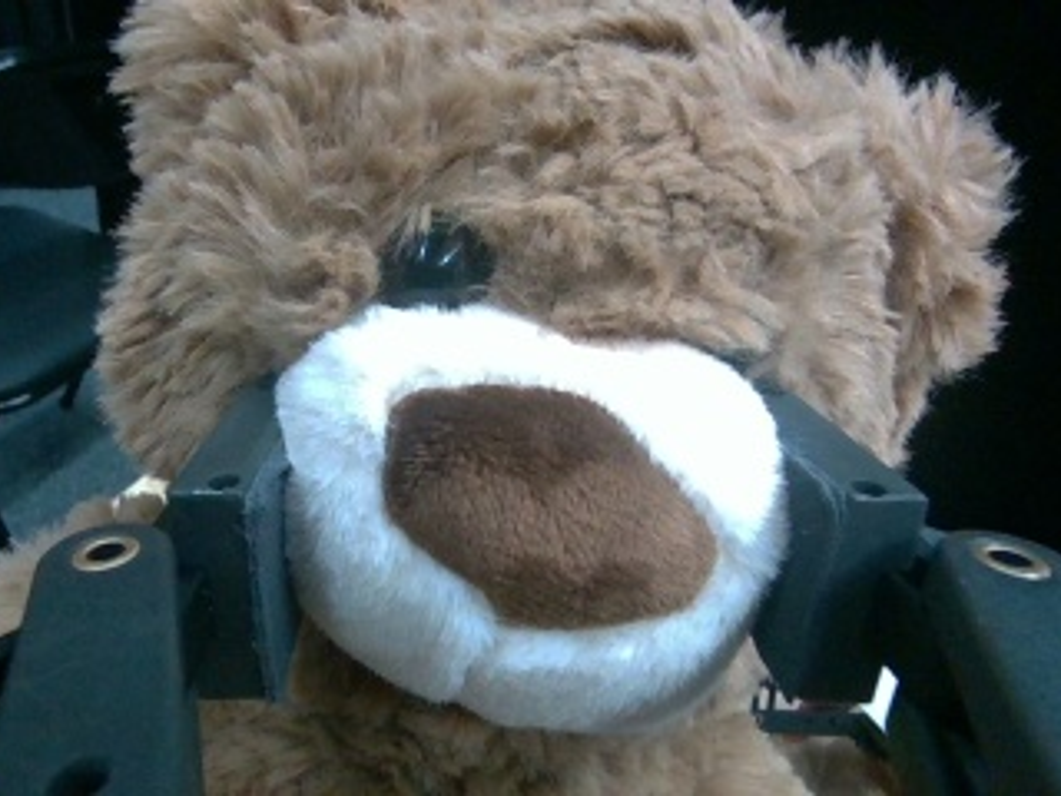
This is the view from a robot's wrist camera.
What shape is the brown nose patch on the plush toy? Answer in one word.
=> oval
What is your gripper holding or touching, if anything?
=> It is gripping a fluffy brown stuffed animal by its white muzzle.
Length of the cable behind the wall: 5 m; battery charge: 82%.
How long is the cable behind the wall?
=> 5 m
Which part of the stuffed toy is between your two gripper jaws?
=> its white muzzle
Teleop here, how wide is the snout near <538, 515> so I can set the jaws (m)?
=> It's about 0.035m across.
